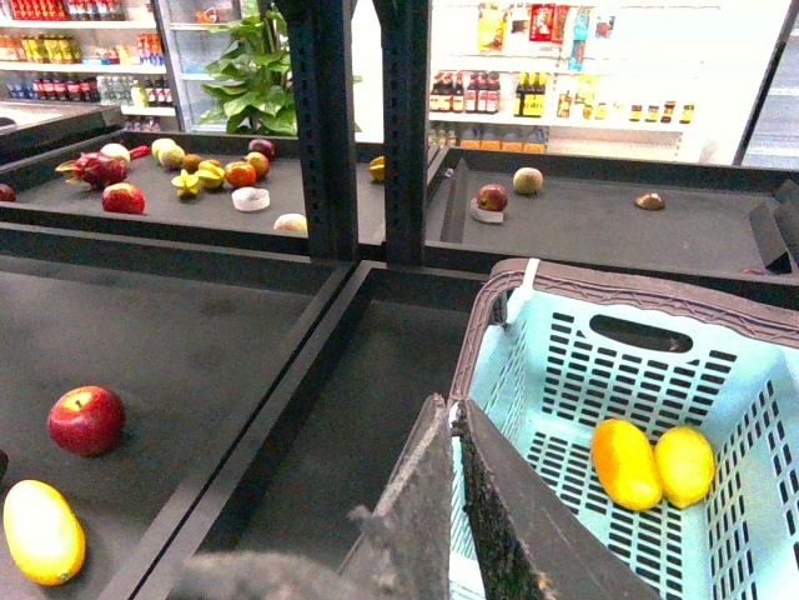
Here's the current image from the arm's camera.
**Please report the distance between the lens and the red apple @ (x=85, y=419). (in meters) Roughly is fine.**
0.59 m.

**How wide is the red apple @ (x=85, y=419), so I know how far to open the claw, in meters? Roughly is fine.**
0.08 m.

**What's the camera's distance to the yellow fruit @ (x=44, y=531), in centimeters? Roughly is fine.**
49 cm.

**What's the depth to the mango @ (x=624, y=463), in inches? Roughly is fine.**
21 in.

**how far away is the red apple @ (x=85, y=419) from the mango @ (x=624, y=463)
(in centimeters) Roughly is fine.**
62 cm.

